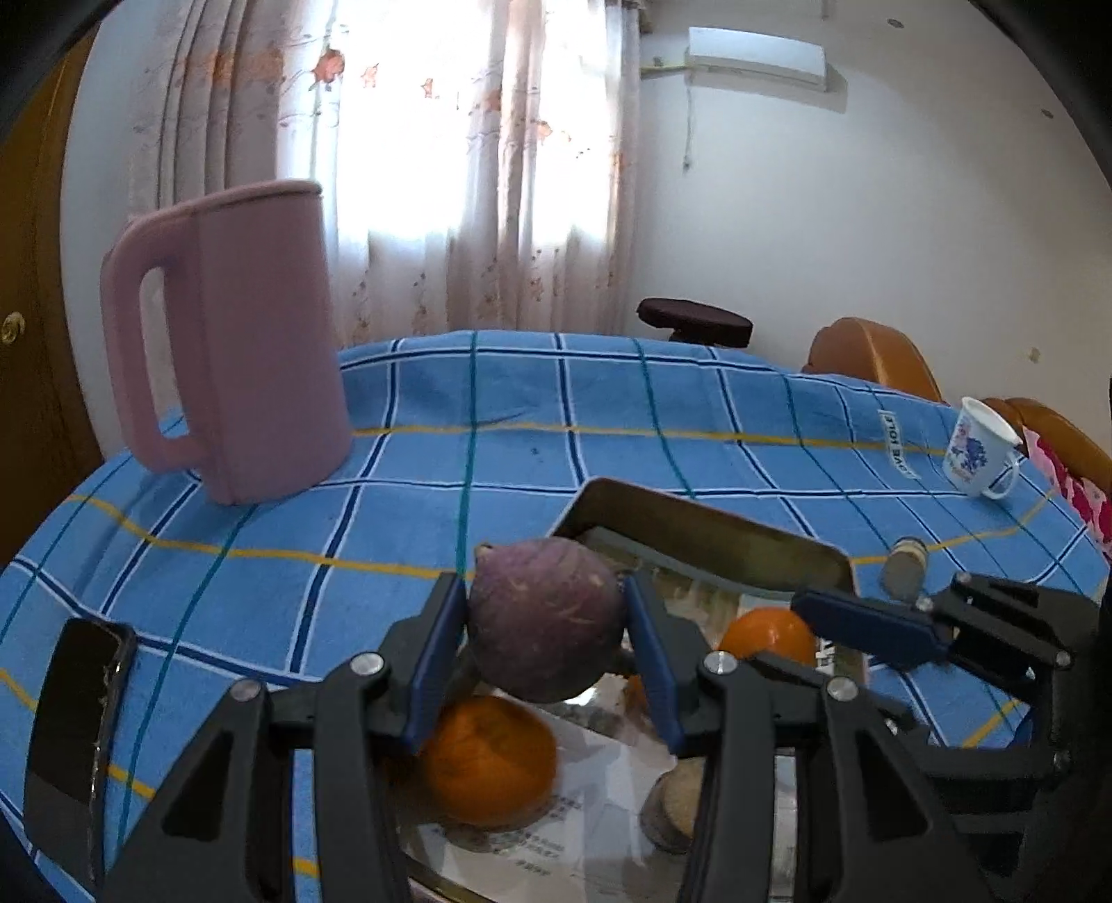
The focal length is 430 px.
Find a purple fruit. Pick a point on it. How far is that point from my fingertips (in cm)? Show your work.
Where the fingertips would meet: pixel (543, 585), depth ≈ 13.1 cm
Purple fruit: pixel (546, 622), depth ≈ 9.7 cm
Ahead = object depth − fingertip depth = 9.7 − 13.1 = -3.4 cm
Right of the fingertips ≈ 0.1 cm
Down from the fingertips ≈ 0.0 cm
Distance = √(ahead² + right² + down²) = √((-3.4)² + 0.1² + 0.0²) = 3.4 cm
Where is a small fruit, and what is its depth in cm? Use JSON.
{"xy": [770, 628], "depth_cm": 11.0}
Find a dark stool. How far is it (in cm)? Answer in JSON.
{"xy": [696, 324], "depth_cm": 185.8}
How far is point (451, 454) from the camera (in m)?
0.315
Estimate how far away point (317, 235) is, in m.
0.223
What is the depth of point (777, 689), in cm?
7.0
